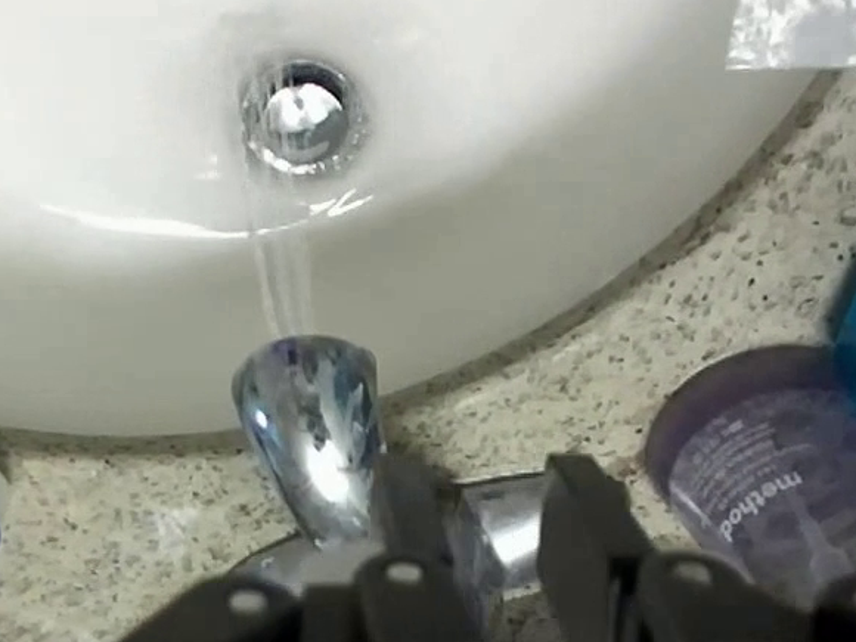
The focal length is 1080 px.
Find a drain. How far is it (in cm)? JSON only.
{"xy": [306, 123], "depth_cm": 44.4}
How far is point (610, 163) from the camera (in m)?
0.38
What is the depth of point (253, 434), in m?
0.31
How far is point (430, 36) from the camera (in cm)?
41.8
